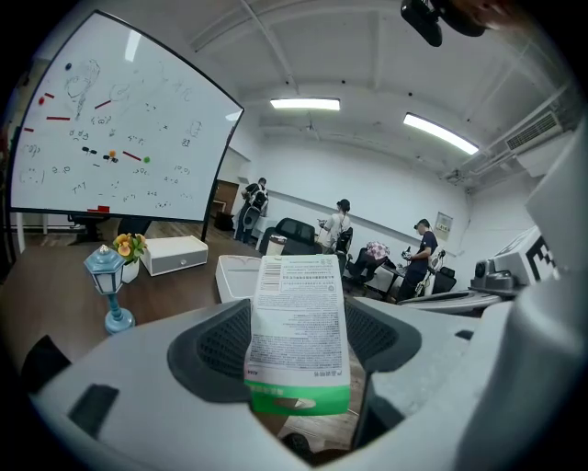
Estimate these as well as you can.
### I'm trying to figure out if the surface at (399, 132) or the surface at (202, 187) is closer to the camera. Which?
The surface at (202, 187).

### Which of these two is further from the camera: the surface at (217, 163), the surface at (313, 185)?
The surface at (313, 185).

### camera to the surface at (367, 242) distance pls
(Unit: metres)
2.83m.

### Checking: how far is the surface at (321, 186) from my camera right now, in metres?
3.07m.

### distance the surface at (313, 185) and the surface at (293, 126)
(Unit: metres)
1.53m.

